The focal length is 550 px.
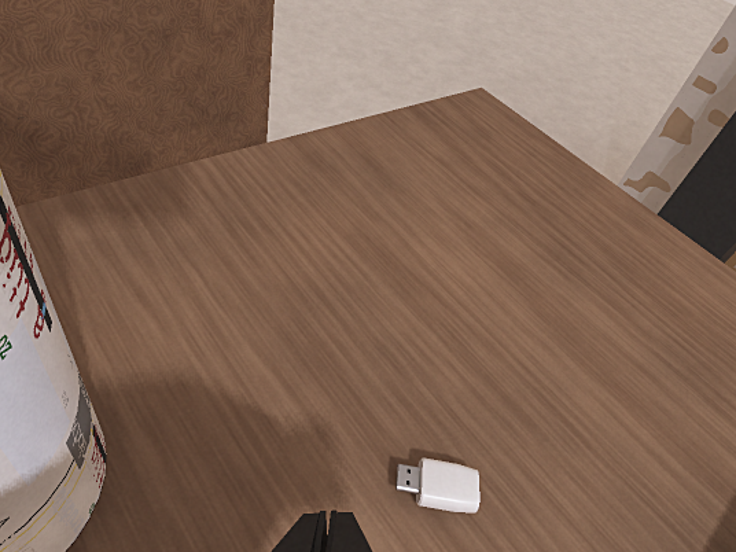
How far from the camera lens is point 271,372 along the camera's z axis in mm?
182

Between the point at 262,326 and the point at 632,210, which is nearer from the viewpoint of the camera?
the point at 262,326

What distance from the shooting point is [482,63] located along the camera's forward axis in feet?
7.860

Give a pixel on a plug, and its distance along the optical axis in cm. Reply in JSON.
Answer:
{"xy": [440, 485], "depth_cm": 15.8}

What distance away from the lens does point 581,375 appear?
0.677 ft

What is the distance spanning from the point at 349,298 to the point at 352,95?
1.924 m

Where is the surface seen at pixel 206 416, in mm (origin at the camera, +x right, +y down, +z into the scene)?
(-50, 44, 167)

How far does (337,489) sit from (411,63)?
2316mm

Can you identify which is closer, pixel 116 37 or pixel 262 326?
pixel 262 326

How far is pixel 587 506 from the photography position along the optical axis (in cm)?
17.1

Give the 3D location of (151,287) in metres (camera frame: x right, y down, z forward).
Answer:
(-0.079, 0.004, 0.197)

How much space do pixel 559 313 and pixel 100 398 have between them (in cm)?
17.4

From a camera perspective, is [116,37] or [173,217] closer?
[173,217]

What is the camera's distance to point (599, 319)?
9.01 inches

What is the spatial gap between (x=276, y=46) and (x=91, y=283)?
7.163 feet

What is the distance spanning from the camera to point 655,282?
25.2cm

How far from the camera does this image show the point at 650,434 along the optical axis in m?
0.194

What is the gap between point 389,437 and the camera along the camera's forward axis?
0.174m
